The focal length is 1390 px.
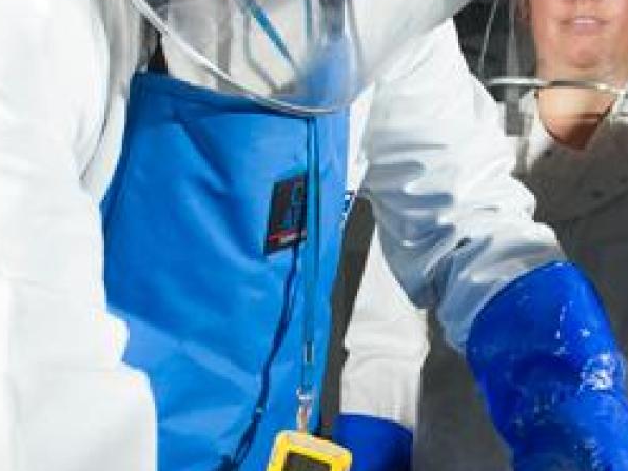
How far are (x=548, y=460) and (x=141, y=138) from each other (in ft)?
1.56

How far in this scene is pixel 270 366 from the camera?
130 cm

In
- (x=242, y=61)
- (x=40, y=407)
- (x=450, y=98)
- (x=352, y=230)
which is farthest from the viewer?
(x=352, y=230)

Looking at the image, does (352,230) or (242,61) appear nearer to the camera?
(242,61)

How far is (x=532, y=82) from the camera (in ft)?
7.38

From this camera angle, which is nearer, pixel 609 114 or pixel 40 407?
pixel 40 407

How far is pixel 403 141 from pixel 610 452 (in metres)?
0.44

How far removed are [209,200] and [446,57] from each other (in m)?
0.40

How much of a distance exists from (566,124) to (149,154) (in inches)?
49.7

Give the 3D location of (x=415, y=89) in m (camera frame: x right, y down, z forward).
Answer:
(0.11, -0.16, 1.47)

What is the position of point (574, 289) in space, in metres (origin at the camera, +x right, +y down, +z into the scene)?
(0.26, 0.05, 1.38)

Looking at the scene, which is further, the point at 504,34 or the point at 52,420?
the point at 504,34

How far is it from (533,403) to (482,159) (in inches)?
12.4

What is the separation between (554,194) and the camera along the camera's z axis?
87.4 inches

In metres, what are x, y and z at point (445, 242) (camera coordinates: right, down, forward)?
(0.15, 0.01, 1.53)

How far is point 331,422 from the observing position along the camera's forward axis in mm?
2396

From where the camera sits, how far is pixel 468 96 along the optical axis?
1.52m

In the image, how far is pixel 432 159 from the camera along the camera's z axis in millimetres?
1510

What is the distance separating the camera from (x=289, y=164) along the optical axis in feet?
4.09

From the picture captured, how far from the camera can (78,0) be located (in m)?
1.06

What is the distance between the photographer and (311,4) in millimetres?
1166

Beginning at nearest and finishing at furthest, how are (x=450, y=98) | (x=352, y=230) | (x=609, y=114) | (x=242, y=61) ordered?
1. (x=242, y=61)
2. (x=450, y=98)
3. (x=609, y=114)
4. (x=352, y=230)

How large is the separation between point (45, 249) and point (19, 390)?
105mm
